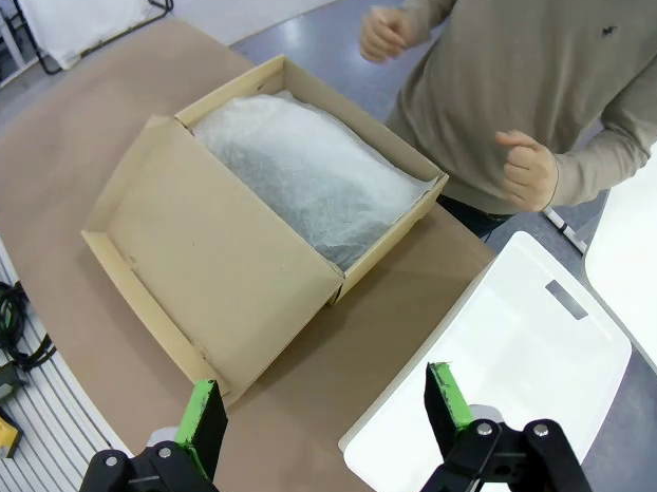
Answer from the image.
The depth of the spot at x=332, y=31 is 221.4 centimetres.
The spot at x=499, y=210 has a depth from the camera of 71.4 centimetres.
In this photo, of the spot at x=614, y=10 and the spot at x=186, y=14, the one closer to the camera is the spot at x=614, y=10.
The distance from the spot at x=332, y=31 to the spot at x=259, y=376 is 234.0 centimetres.
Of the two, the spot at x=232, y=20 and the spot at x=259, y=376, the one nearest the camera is the spot at x=259, y=376.
